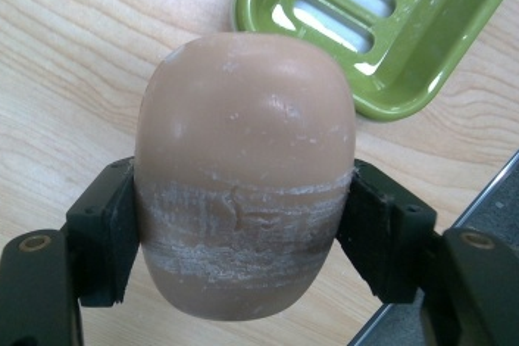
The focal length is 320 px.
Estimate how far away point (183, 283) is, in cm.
8.5
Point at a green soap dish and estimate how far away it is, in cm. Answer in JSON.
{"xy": [397, 37], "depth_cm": 14.9}
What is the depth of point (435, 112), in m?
0.17
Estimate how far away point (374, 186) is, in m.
0.08
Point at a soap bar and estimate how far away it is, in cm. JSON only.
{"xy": [243, 150], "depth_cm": 7.0}
